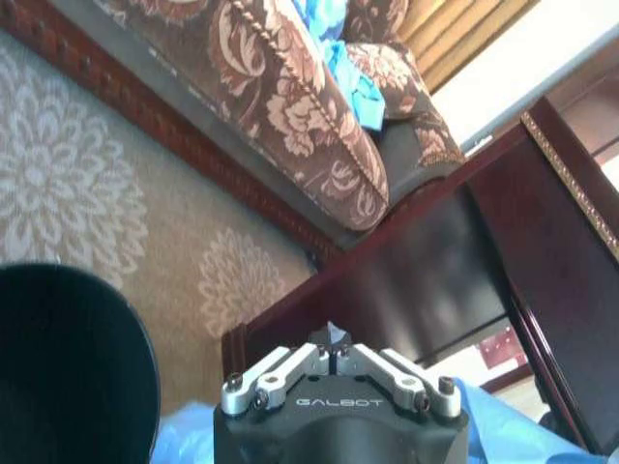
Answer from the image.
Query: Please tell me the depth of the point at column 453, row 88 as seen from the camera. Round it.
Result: approximately 255 cm
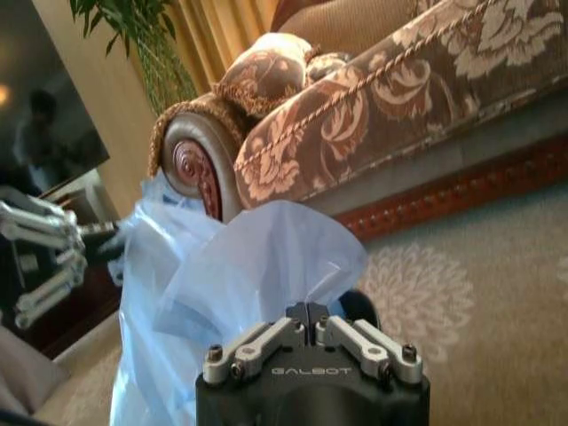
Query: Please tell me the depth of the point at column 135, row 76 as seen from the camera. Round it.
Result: approximately 244 cm
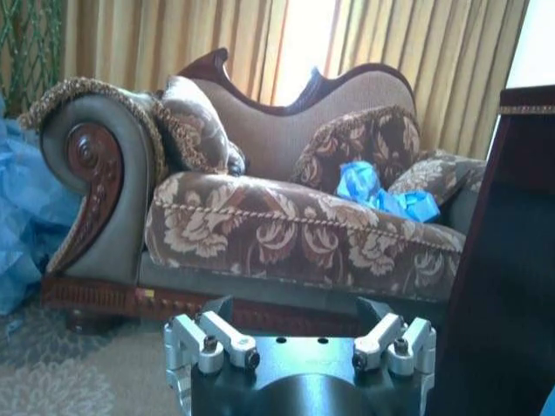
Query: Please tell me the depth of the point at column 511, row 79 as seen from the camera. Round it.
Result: approximately 234 cm
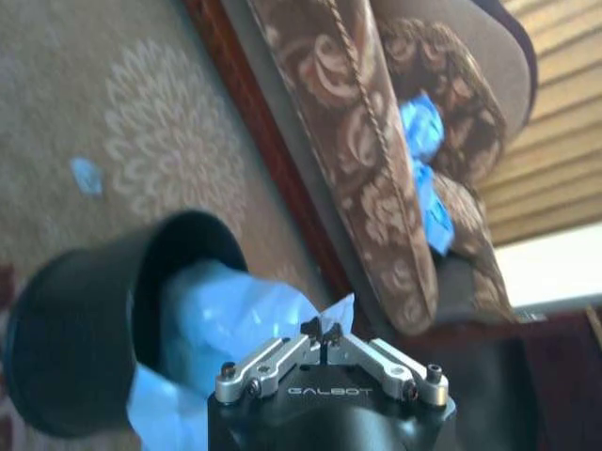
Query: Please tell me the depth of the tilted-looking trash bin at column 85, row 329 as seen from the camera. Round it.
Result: approximately 36 cm
